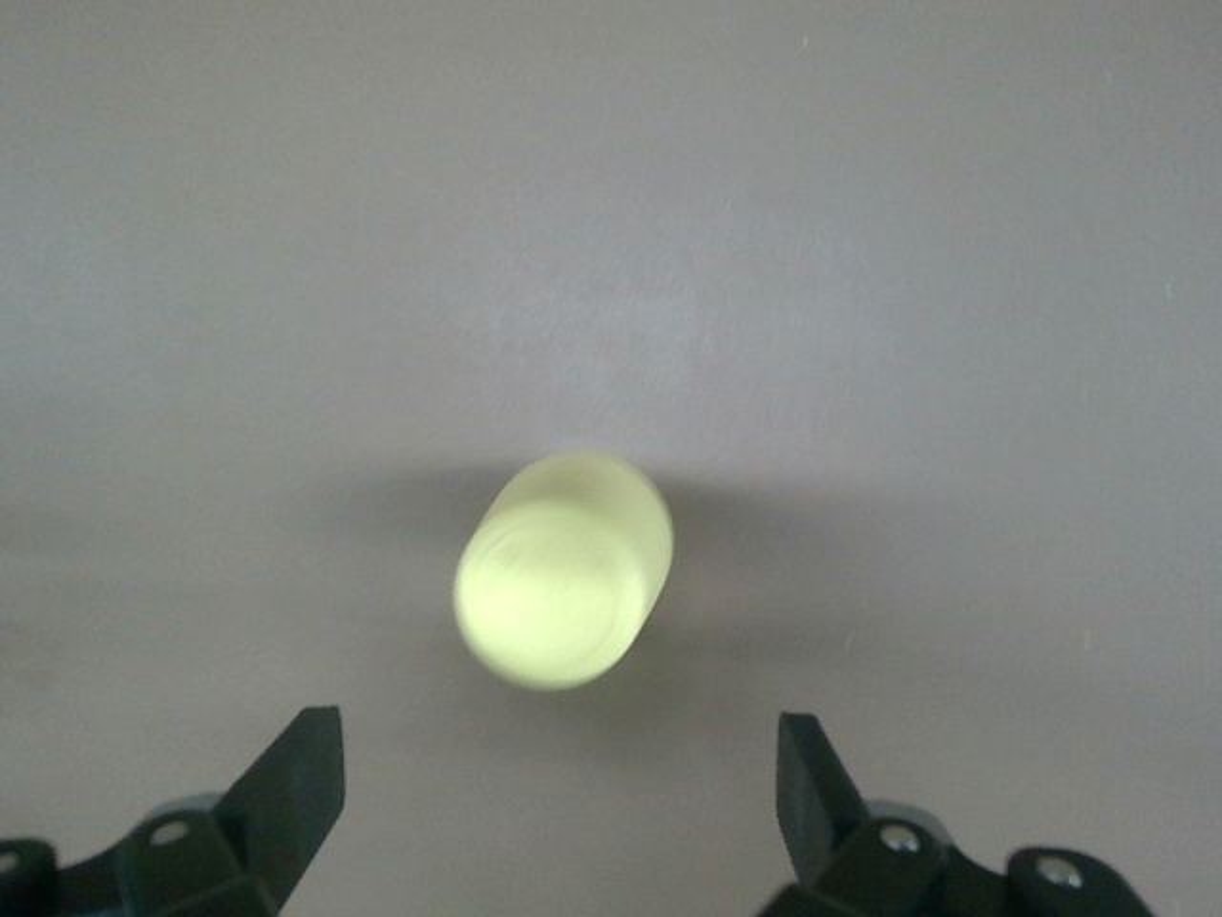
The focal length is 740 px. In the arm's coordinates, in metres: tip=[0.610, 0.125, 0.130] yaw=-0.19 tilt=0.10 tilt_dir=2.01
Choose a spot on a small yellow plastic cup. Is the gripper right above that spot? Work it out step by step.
Small yellow plastic cup: at (566, 568)
Where the gripper would land: (588, 656)
Gap right in the picture ~ -0.006 m
Gap up in the picture ~ 0.027 m
Picture right, in the arm's axes = (cos(yaw), sin(yaw)) = (cos(-0.19), sin(-0.19)) = (0.982, -0.189)
Picture up, in the arm's axes = (-sin(yaw), cos(yaw)) = (0.189, 0.982)
Move = gap right * picture right + gap up * picture up = -0.006 * (0.982, -0.189) + 0.027 * (0.189, 0.982) = (-0.001, 0.028) m
Goal = tip + move = (0.610, 0.125) + (-0.001, 0.028) = (0.609, 0.153) m
Length of the move = sqrt((-0.001)**2 + 0.028**2) = 0.028 m
Lined up (within 0.02 m)? 0.028 >= 0.02, so no
